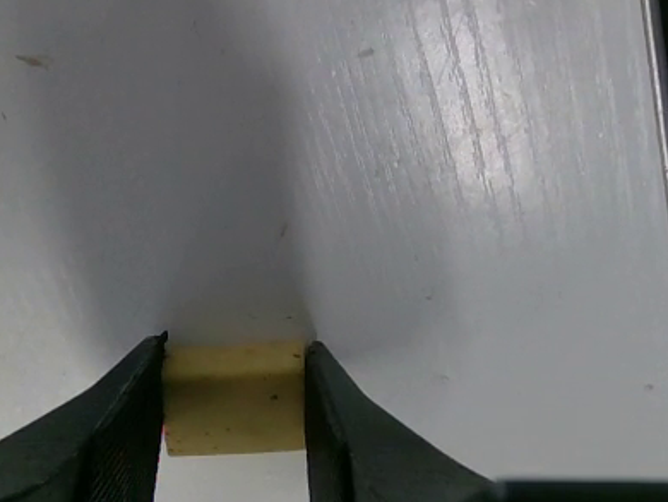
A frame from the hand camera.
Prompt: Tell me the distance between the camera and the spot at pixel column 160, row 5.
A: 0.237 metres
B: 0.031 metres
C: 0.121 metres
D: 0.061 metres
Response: C: 0.121 metres

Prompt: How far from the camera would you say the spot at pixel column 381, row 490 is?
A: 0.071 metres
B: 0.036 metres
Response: A: 0.071 metres

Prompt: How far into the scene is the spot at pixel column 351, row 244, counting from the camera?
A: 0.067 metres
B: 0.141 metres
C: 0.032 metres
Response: B: 0.141 metres

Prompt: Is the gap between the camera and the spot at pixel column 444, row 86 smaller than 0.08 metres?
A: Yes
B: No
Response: B: No

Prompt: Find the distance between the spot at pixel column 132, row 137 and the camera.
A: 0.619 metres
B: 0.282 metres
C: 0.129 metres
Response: C: 0.129 metres

